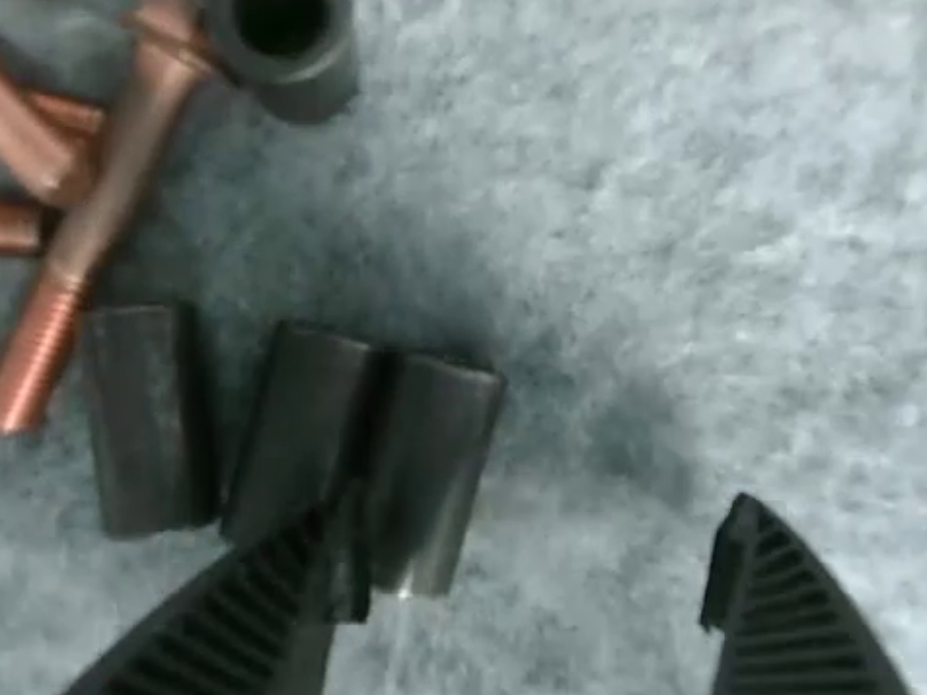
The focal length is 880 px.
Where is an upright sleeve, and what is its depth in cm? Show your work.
Pixel: (306, 73)
Edge pixels: (206, 35), (353, 22)
Size in the image = √((353 - 206)² + (35 - 22)²) = 148 px
True size ≈ 1.8 cm
Depth = focal length × true size / size in the image = 880 × 1.8 / 148 = 10.7 cm
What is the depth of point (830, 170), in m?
0.131
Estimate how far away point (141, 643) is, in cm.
9.0
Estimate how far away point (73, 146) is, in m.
0.129
